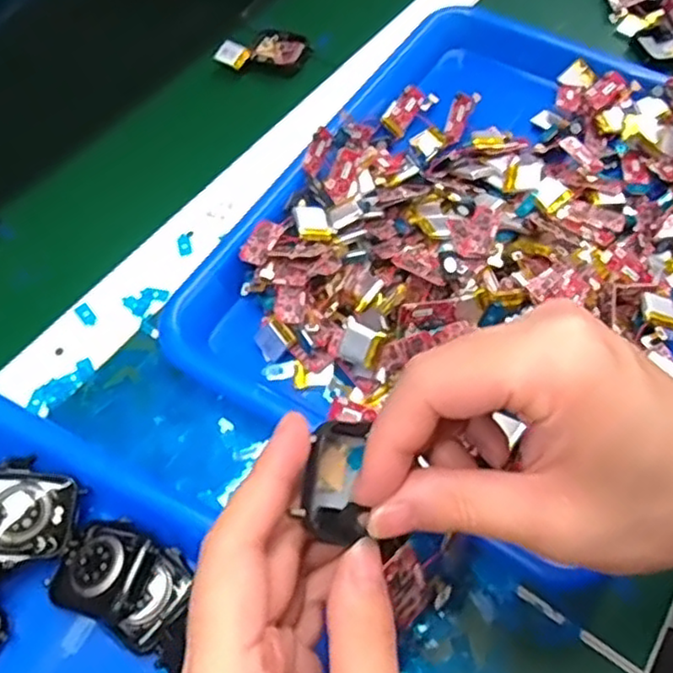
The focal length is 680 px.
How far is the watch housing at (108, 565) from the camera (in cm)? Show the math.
Edges: (127, 523), (74, 612)
True size: about 4.5 cm
Size in pixels = sqrt((127 - 74)^2 + (612 - 523)^2) = 104 px
Distance from the camera = focal length * true size / size in pixels = 680 * 4.5 / 104 = 29.4 cm
